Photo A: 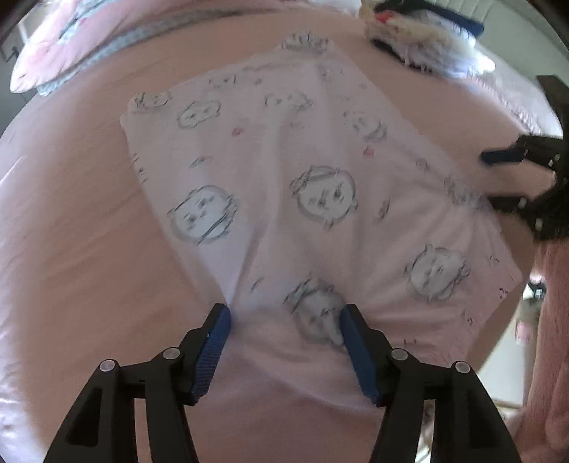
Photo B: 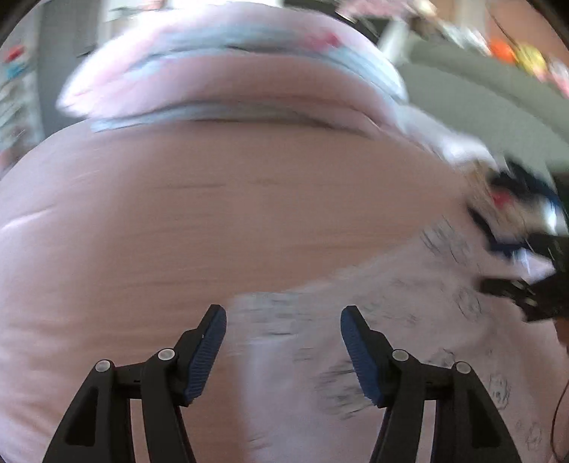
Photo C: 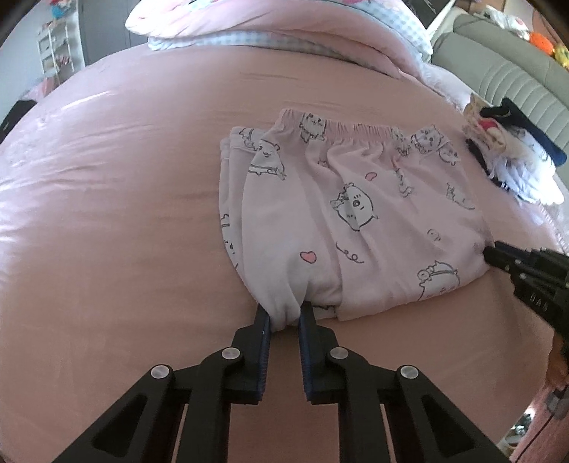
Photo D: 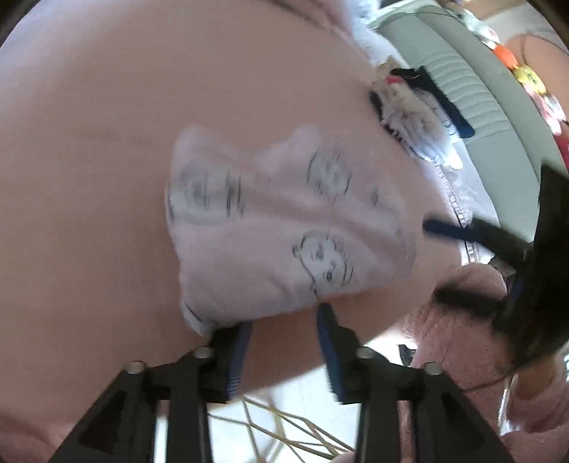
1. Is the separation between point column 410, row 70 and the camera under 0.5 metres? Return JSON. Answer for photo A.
{"value": true}
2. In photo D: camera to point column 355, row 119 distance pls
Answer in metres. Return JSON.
{"value_m": 0.309}
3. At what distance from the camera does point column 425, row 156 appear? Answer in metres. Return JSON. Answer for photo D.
{"value_m": 0.430}
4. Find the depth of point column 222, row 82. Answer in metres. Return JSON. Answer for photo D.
{"value_m": 0.192}
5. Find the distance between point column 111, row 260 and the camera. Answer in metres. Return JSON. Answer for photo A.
{"value_m": 0.115}
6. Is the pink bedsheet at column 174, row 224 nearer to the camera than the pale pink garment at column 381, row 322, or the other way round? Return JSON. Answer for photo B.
{"value": "pale pink garment"}
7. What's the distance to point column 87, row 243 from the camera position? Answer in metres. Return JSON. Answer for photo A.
{"value_m": 0.114}
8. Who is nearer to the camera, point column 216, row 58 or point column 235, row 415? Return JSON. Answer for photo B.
{"value": "point column 235, row 415"}
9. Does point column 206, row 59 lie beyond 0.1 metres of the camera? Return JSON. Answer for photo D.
{"value": true}
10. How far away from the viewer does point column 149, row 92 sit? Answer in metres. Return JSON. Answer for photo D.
{"value_m": 0.146}
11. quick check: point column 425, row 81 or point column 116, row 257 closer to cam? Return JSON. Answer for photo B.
{"value": "point column 116, row 257"}
